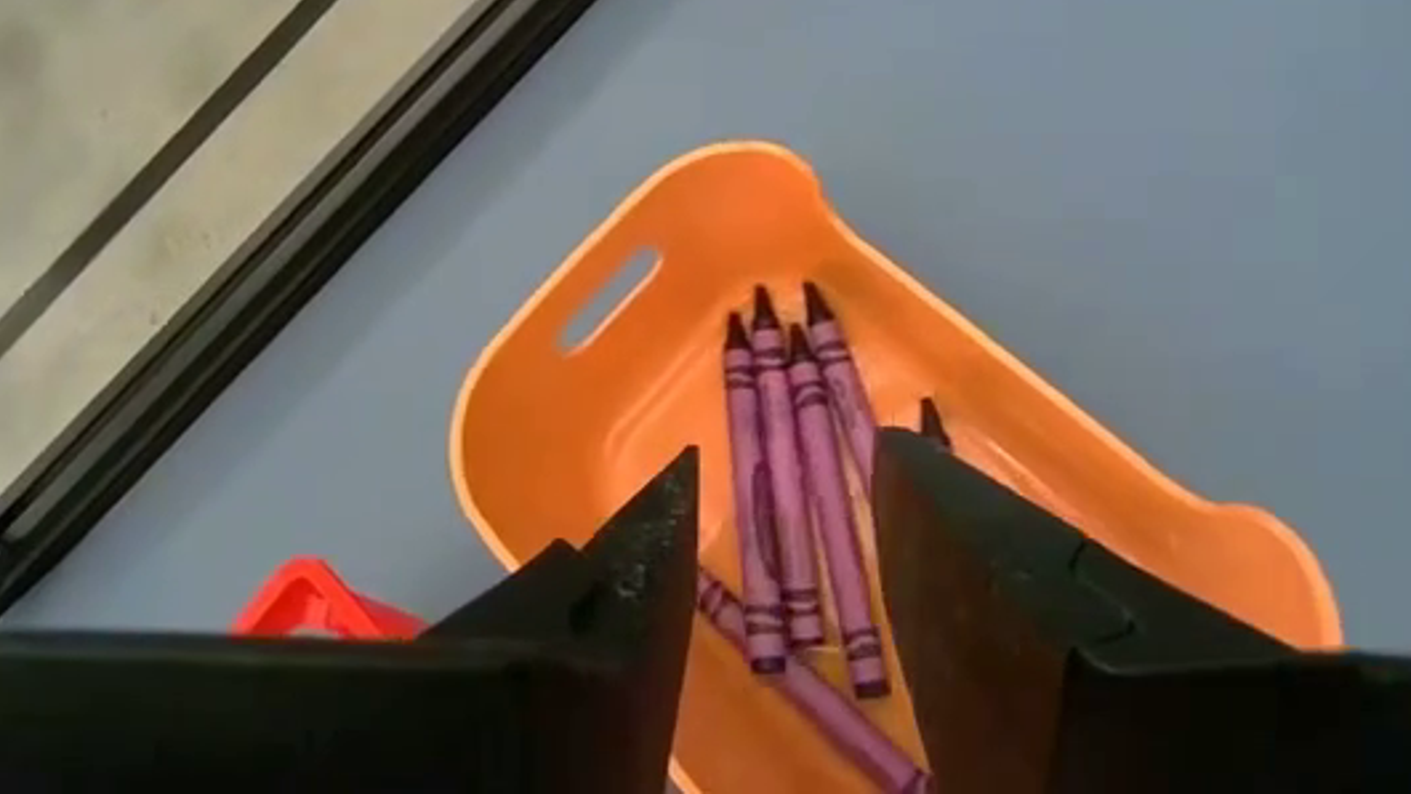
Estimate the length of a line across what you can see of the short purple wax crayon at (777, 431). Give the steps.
Actual size: about 9.1 cm
Edges: (757, 289), (807, 645)
Size in pixels = sqrt((807 - 757)^2 + (645 - 289)^2) = 359 px
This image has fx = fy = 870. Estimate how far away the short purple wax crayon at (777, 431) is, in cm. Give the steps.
Depth = focal length * actual size / size in pixels = 870 * 9.1 / 359 = 22.1 cm
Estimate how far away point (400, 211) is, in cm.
28.9
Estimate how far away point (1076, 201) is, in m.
0.227
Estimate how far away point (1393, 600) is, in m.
0.182
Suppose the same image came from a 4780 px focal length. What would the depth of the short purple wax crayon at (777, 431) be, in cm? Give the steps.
Depth = focal length * actual size / size in pixels = 4780 * 9.1 / 359 = 121.2 cm
